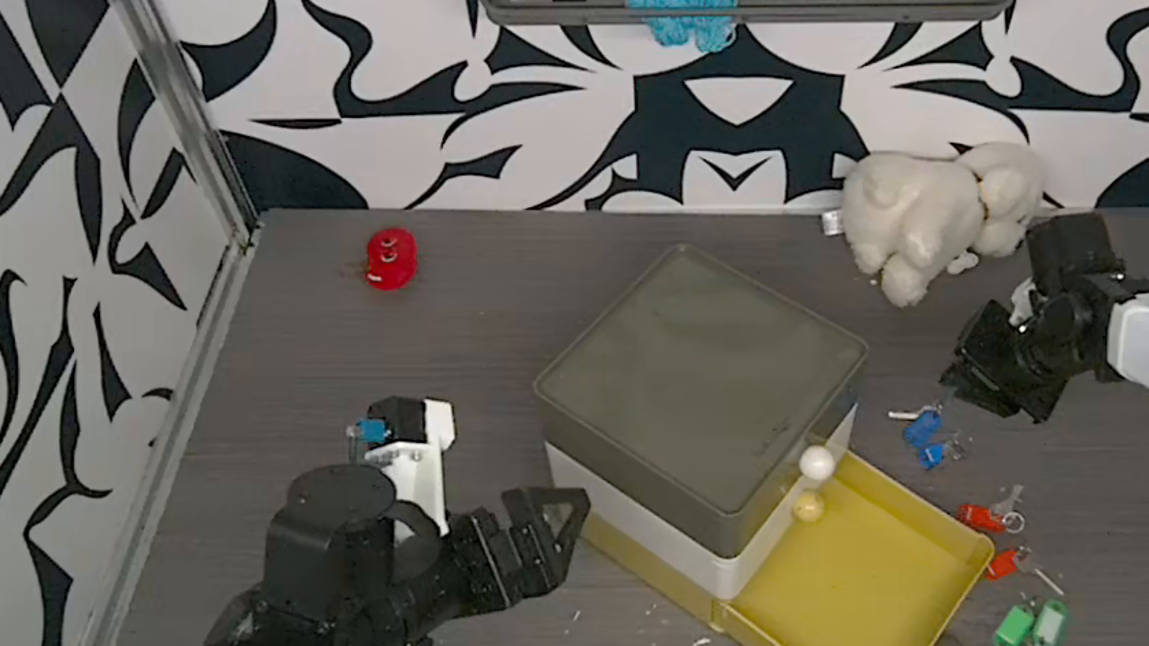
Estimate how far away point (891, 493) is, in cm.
94.2
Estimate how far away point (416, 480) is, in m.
0.659
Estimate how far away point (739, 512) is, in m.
0.745
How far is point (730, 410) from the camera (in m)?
0.801
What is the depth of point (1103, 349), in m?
0.731
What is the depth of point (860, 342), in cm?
84.5
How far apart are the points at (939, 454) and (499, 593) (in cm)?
52.8
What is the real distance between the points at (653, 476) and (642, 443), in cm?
2.8
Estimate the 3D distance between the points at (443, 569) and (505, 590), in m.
0.040
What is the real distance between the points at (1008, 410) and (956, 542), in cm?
12.7
